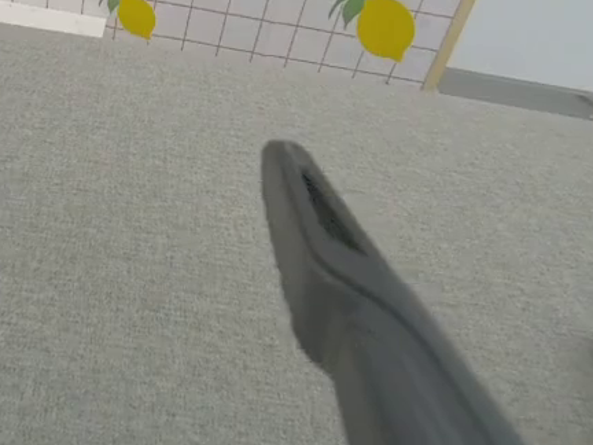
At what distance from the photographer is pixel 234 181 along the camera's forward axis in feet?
1.034

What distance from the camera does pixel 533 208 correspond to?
1.219 ft

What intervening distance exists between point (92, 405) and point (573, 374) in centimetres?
17.4

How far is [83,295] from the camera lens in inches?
9.28

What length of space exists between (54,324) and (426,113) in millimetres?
275

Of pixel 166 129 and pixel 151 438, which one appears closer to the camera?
pixel 151 438

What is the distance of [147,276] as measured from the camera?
25.3cm

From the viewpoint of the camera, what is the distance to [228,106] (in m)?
0.369

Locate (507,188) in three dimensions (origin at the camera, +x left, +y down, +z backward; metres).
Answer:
(-0.101, -0.019, -0.377)

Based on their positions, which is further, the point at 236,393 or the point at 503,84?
the point at 503,84

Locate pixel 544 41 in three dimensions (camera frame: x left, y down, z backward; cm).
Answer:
(-39.6, -30.0, -122.0)

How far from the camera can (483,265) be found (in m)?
0.320

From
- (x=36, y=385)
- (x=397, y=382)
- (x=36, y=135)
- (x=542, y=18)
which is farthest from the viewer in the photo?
(x=542, y=18)

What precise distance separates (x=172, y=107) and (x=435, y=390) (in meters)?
0.283

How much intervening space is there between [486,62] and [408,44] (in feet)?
0.975

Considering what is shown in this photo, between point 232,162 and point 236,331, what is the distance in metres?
0.104

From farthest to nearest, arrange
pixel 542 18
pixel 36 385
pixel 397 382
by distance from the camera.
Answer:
1. pixel 542 18
2. pixel 36 385
3. pixel 397 382

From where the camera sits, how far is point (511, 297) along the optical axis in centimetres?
30.9

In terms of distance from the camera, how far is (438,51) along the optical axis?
3.272 feet

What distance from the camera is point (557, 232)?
35.9cm

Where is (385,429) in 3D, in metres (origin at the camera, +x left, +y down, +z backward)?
(-0.010, 0.025, -0.093)

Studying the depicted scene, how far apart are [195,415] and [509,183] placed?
229 millimetres

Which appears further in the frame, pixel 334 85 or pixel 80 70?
pixel 334 85
